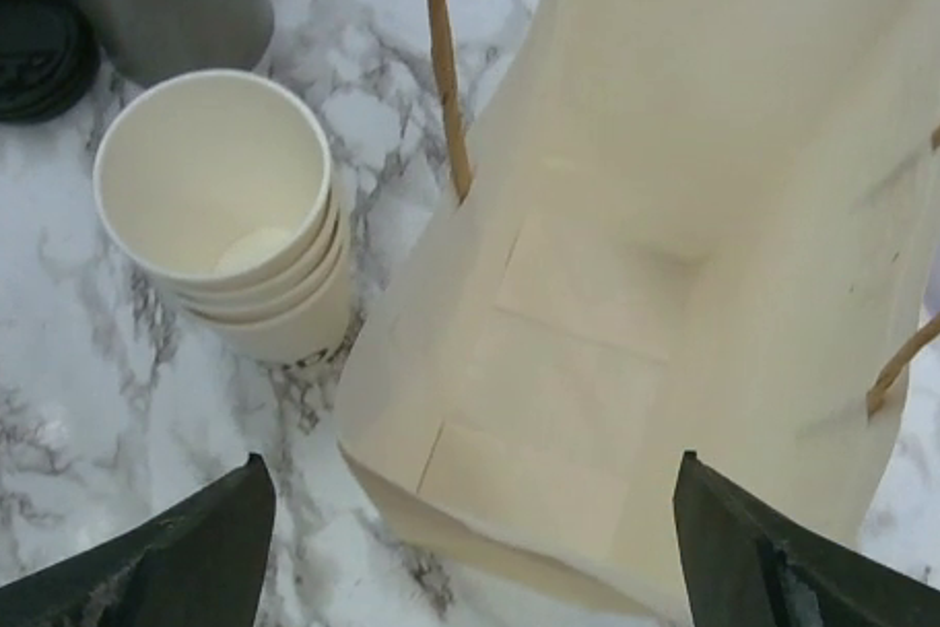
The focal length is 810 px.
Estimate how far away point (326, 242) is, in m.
0.329
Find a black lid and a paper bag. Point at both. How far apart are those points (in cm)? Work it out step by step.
Black lid: at (11, 52), depth ≈ 47.3 cm
Paper bag: at (675, 265), depth ≈ 48.0 cm
Offset across the image ≈ 41.2 cm
Depth offset = 48.0 - 47.3 = 0.7 cm
Straight-line distance = sqrt(offset across the image^2 + depth offset^2) = sqrt(41.2^2 + 0.7^2) = 41.2 cm
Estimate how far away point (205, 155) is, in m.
0.350
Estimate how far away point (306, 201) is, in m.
0.374
